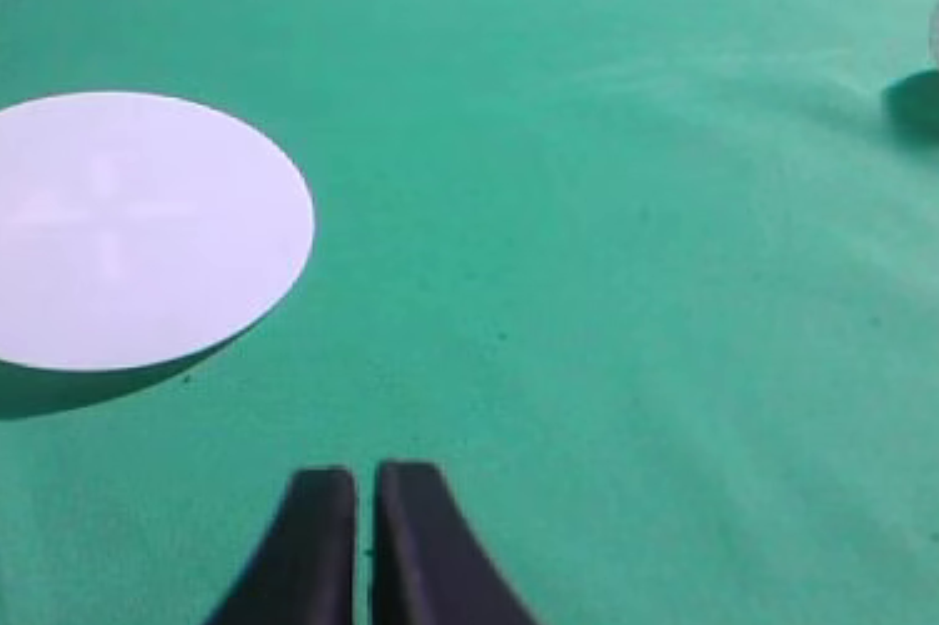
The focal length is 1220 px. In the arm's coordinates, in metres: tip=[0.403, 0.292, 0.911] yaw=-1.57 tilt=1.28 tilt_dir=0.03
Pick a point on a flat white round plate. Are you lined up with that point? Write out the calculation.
Flat white round plate: pixel (98, 226)
Spot straight below the gripper: below the image
Gap right in the image: about -0.083 m
Gap up in the image: about 0.197 m
Image right, in the arm's axes = (cos(yaw), sin(yaw)) = (cos(-1.57), sin(-1.57)) = (0.001, -1.000)
Image up, in the arm's axes = (-sin(yaw), cos(yaw)) = (1.000, 0.001)
Move = gap right * image right + gap up * image up = -0.083 * (0.001, -1.000) + 0.197 * (1.000, 0.001) = (0.197, 0.083) m
Goal = tip + move = (0.403, 0.292) + (0.197, 0.083) = (0.600, 0.375) m
Length of the move = sqrt(0.197^2 + 0.083^2) = 0.214 m
Lined up (within 0.02 m)? 0.214 >= 0.02, so no
